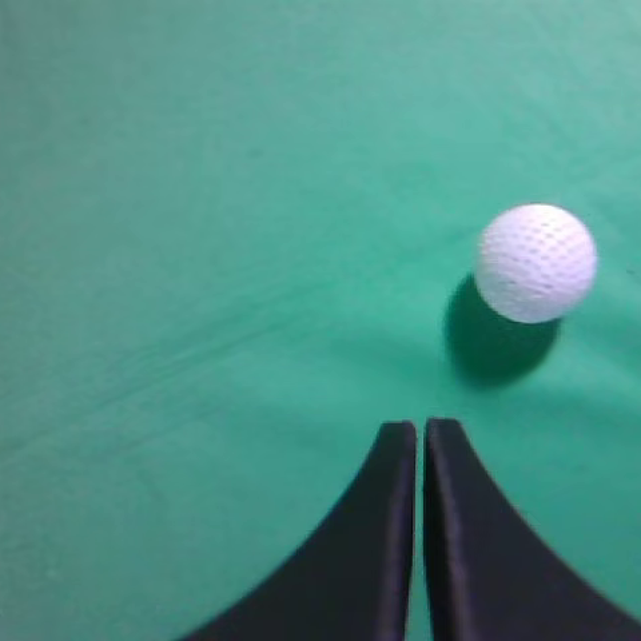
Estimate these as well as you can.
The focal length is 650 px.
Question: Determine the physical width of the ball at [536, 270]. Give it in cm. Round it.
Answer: 4 cm

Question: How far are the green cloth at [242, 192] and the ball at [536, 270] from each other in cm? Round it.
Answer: 12 cm

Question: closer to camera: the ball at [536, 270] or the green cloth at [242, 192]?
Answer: The ball

